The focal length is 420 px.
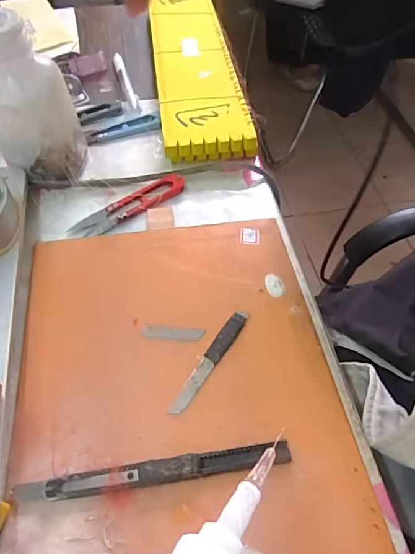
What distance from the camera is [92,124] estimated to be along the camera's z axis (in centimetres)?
40.7

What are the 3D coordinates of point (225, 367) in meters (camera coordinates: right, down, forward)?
(0.011, 0.056, 0.257)

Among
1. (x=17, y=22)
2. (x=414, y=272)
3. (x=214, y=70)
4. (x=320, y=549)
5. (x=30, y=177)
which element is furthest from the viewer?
(x=214, y=70)

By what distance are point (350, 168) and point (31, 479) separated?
139.5 centimetres

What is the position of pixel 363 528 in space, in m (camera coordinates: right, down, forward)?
(0.077, 0.124, 0.207)

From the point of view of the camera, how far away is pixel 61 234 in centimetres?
32.4

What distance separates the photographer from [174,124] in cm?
37.1

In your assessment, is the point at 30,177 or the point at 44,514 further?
the point at 30,177

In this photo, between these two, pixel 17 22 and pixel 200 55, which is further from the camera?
pixel 200 55

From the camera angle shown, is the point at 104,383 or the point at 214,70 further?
the point at 214,70

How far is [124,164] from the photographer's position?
0.373m

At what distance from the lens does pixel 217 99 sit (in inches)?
15.55

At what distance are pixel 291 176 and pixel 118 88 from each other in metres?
0.958

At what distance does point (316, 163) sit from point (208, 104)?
1.063m

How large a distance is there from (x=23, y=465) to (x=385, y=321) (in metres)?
0.288

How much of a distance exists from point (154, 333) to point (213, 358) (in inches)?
1.66

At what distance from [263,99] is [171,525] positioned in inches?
64.54

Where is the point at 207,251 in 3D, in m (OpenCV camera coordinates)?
(0.000, -0.019, 0.315)

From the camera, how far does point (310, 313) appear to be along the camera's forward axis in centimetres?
28.7

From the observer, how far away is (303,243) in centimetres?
121.8

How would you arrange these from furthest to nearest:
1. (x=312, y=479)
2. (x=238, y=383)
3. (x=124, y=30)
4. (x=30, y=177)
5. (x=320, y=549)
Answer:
(x=124, y=30) → (x=30, y=177) → (x=238, y=383) → (x=312, y=479) → (x=320, y=549)

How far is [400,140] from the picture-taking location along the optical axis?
52.73 inches

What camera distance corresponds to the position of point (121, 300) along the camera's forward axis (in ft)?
0.932
